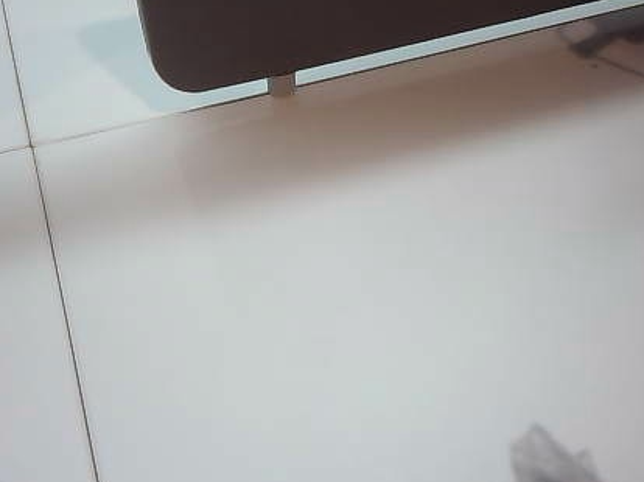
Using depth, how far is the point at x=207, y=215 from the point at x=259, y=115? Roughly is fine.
The distance is about 12cm.
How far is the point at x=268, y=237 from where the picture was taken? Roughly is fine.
46cm from the camera.
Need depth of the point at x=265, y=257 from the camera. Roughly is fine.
The point at x=265, y=257 sits about 45cm away.
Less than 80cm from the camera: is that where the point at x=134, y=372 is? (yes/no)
Yes.
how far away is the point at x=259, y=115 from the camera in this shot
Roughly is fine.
Estimated at 56cm.
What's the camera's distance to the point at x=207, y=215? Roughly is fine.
48cm from the camera.
